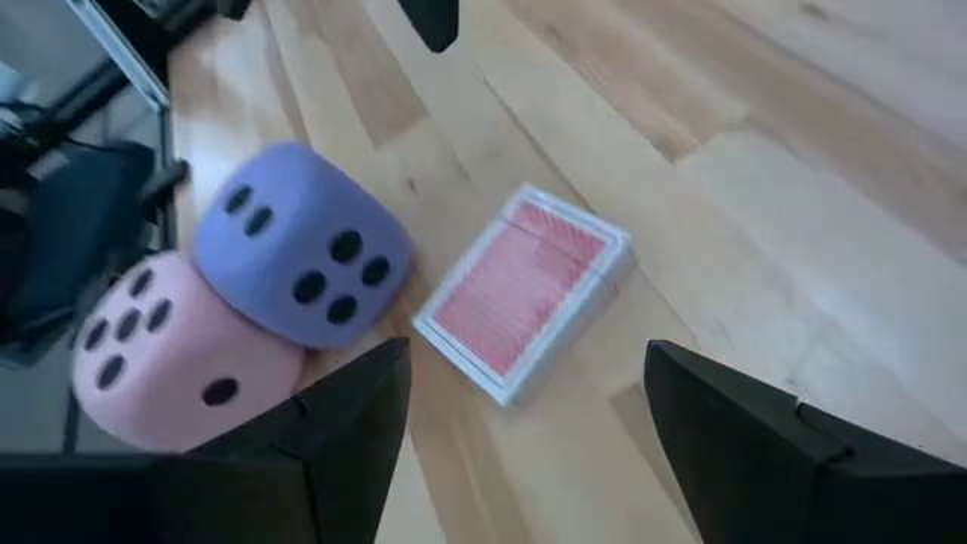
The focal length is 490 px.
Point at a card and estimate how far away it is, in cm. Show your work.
Location: (520, 290)
Edges: (458, 368), (587, 212)
Size in pixels = sqrt((587 - 458)^2 + (368 - 212)^2) = 202 px
True size: about 9.4 cm
Depth = focal length * true size / size in pixels = 490 * 9.4 / 202 = 22.8 cm
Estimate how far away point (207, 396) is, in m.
0.237
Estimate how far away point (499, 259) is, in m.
0.239
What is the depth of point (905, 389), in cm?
16.4
